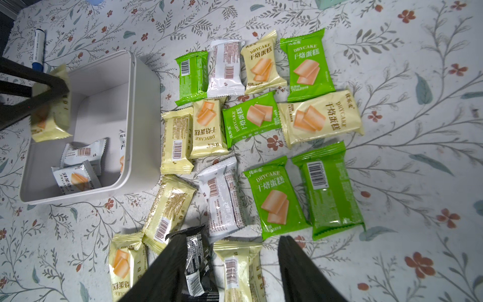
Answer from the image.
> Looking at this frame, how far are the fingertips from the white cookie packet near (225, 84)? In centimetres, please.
Approx. 19.2 centimetres.
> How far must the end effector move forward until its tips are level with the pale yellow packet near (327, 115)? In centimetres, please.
Approx. 12.1 centimetres.
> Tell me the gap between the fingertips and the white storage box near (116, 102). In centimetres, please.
Approx. 32.6 centimetres.
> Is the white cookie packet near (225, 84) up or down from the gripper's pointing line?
Up.
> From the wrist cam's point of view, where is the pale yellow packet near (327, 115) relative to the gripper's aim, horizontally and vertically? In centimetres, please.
Right: 10.3 centimetres, up: 3.4 centimetres.
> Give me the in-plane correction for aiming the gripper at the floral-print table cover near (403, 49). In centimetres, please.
Right: 19.5 centimetres, up: 9.5 centimetres.
